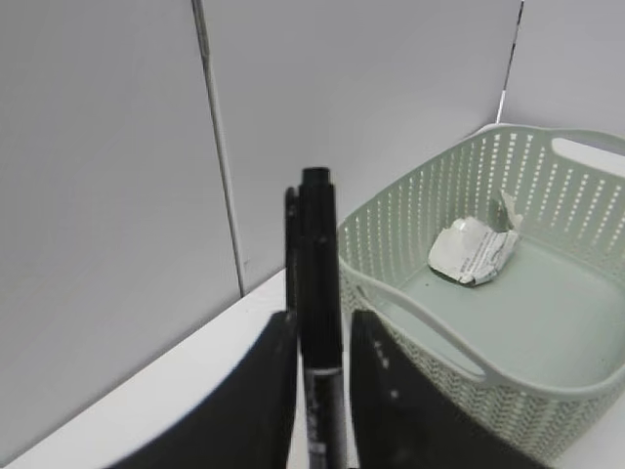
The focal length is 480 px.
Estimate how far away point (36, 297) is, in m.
0.23
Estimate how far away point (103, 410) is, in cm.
28.5
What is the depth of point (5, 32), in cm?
18.1
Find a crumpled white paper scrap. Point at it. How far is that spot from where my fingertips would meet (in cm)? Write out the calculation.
Where the fingertips would meet: at (321, 343), depth ≈ 12.0 cm
Crumpled white paper scrap: at (474, 252), depth ≈ 35.1 cm
Forward = object depth - fingertip depth = 35.1 - 12.0 = 23.1 cm
Right of the fingertips ≈ 11.6 cm
Down from the fingertips ≈ -0.6 cm
Straight-line distance = √(forward² + right² + down²) = √(23.1² + 11.6² + (-0.6)²) = 25.9 cm
